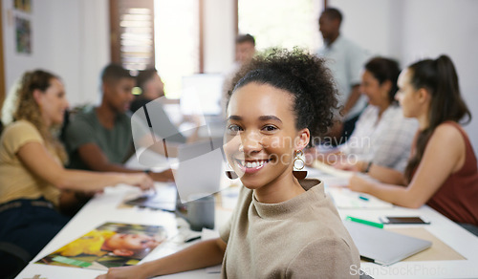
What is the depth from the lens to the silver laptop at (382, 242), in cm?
110.4
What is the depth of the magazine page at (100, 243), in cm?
114.0
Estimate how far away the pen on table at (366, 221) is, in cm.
125.9
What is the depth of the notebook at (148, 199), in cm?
163.6
